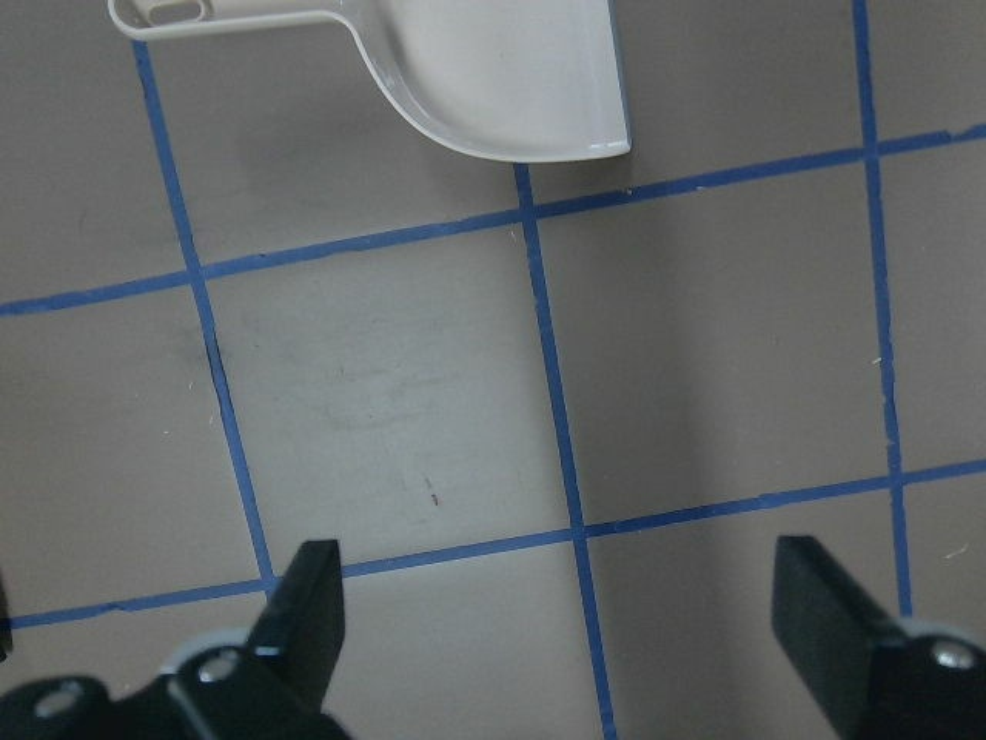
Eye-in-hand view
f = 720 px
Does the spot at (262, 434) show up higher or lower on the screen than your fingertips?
Higher

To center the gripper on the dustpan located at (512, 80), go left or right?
Left

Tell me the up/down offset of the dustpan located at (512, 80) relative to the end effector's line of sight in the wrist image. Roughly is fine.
Up by 159mm

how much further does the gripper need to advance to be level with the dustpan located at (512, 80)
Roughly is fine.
359mm

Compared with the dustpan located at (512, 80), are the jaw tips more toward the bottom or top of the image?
Bottom

